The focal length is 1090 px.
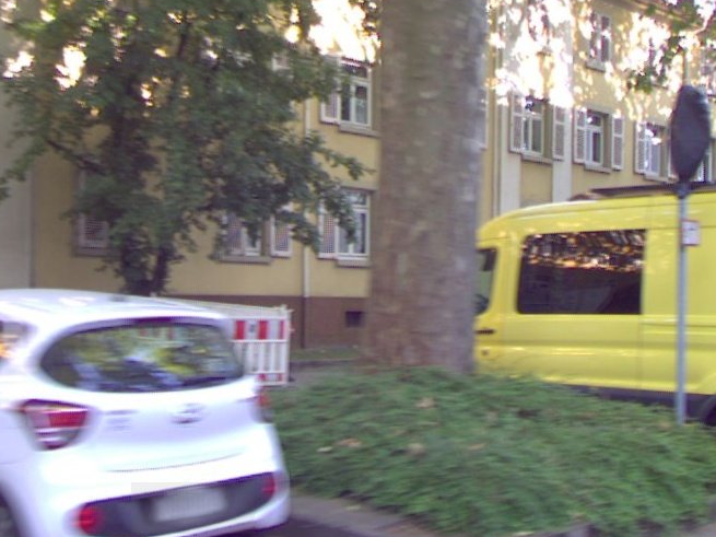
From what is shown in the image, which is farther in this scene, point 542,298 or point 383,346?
point 542,298

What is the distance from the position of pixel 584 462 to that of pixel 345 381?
1953mm

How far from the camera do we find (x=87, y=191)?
681 inches

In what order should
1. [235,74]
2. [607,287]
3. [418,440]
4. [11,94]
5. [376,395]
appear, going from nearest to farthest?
[418,440] → [376,395] → [607,287] → [235,74] → [11,94]

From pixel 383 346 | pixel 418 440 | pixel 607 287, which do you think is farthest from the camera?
pixel 607 287

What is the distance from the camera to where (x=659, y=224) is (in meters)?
9.83

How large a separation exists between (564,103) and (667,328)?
22.1m

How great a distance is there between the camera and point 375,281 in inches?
339

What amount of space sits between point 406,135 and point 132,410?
391 cm

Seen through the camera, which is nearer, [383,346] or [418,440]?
[418,440]

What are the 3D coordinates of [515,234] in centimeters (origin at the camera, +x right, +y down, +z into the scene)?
(151, -32, 1092)

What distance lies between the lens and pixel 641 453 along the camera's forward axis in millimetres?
7479

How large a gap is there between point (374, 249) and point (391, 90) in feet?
3.95

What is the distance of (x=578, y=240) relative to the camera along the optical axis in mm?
10396

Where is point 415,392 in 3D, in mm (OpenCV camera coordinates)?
(399, 855, 7864)

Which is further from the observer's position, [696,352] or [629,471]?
[696,352]

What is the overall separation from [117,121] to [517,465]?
12.0 meters

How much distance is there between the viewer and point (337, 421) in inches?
301

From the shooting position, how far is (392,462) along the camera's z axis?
6960mm

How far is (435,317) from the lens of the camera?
8.35 meters

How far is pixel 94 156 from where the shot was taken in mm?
19840

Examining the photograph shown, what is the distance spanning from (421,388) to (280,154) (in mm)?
9156

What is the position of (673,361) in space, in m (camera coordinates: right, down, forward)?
(2.66, 0.77, 9.65)
